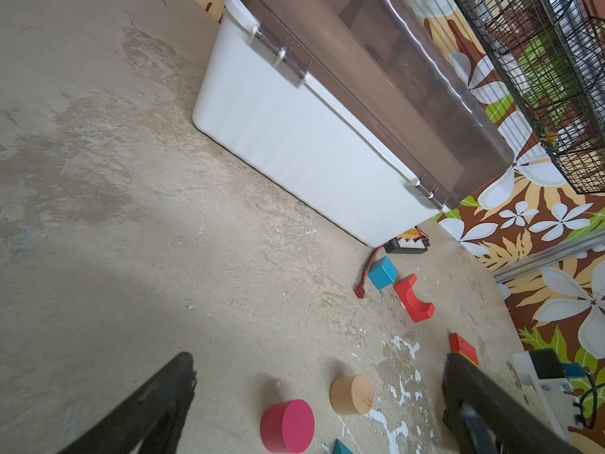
Operator: Please, the length of the tan cylinder at (352, 391)?
(a) 21 millimetres (b) 41 millimetres
Robot: b
Operator: Determine the distance from the teal block at (382, 273) to the tan cylinder at (352, 391).
(a) 1331 millimetres (b) 669 millimetres (c) 337 millimetres (d) 169 millimetres
Robot: d
Operator: distance camera the red arch block at (420, 309)
(a) 398 millimetres (b) 232 millimetres
Robot: a
